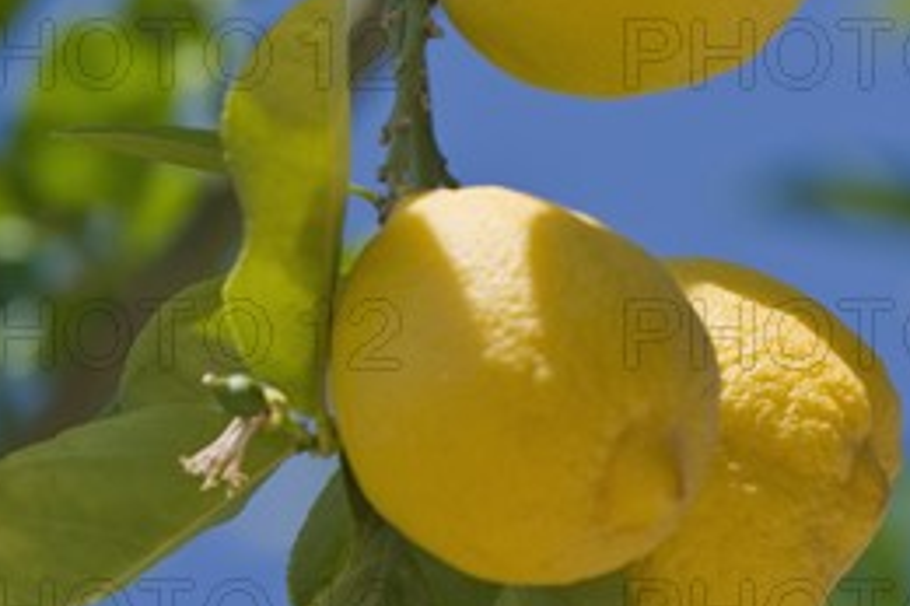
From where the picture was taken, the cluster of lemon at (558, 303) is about twenty-seven inches away.
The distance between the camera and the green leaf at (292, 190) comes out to twenty-seven inches.
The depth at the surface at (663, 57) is twenty-eight inches.
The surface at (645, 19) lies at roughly twenty-eight inches from the camera.
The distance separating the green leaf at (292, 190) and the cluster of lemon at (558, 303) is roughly two inches.
